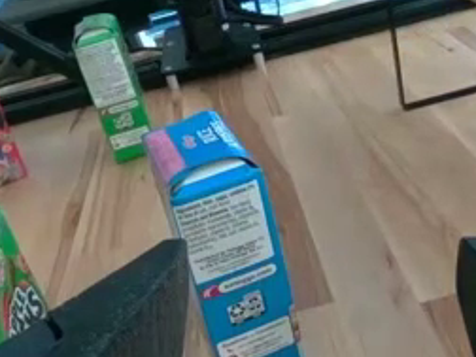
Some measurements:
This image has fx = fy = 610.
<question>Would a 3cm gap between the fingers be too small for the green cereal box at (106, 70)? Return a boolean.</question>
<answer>True</answer>
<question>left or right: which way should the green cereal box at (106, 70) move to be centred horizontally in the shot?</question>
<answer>Right</answer>
